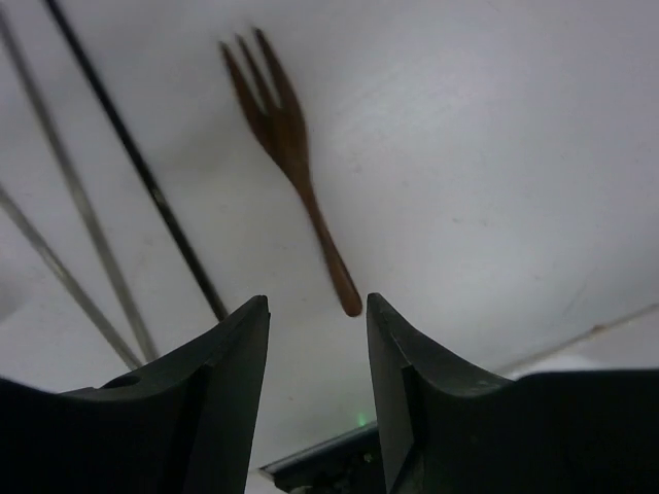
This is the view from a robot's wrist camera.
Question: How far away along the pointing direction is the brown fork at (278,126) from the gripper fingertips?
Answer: Roughly 0.074 m

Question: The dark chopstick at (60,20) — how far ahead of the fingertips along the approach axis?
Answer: Roughly 0.078 m

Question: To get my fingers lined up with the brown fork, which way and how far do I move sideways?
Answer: 0.017 m to the left

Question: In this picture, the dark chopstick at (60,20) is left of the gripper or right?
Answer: Left

